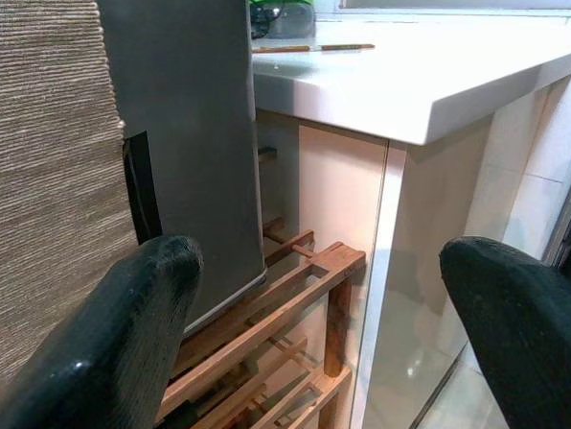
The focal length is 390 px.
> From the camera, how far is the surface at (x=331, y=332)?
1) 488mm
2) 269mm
1
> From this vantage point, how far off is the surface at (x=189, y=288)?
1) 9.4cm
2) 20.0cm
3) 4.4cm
1
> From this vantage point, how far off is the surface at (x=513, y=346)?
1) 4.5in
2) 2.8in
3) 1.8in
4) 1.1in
2
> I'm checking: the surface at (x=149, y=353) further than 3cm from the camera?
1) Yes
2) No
1
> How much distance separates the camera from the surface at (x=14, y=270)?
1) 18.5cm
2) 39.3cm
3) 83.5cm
1
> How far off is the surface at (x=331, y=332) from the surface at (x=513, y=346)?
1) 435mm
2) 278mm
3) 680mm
1
